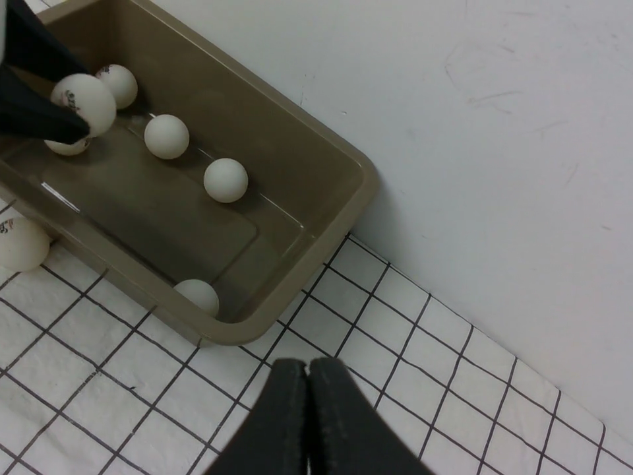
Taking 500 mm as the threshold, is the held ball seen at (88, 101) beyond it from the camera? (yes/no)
no
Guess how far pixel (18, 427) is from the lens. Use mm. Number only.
383
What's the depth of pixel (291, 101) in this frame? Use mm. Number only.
518
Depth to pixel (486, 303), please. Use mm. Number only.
548
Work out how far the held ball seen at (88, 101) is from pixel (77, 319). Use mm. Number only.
164
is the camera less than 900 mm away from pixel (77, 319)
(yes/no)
yes
